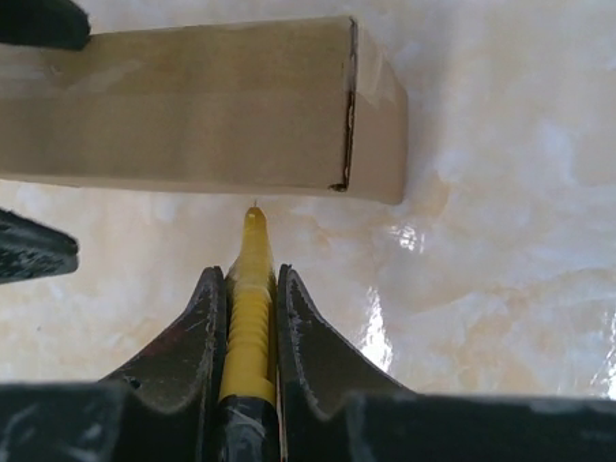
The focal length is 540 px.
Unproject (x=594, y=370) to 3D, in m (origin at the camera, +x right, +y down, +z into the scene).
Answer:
(0.111, 0.054, 0.216)

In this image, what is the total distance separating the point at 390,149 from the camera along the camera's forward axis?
20.4cm

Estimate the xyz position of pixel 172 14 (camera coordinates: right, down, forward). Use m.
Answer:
(-0.073, -0.117, 0.278)

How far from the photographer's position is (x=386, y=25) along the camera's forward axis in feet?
0.795

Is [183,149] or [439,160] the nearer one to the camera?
[183,149]

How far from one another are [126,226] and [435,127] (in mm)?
168

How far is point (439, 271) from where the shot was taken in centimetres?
23.5

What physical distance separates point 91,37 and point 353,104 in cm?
9.9

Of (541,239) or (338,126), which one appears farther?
(541,239)

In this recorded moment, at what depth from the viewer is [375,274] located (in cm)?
24.3

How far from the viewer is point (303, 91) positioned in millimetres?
156

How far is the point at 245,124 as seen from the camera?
0.162m

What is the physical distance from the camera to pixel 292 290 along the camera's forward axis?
125mm

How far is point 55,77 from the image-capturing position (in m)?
0.186

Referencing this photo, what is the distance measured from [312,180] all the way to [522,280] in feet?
0.380

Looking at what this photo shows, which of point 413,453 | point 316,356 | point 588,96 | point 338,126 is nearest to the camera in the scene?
point 413,453

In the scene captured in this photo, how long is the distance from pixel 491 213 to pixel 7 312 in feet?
0.910

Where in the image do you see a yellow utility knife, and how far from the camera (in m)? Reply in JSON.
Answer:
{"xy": [247, 286], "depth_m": 0.126}
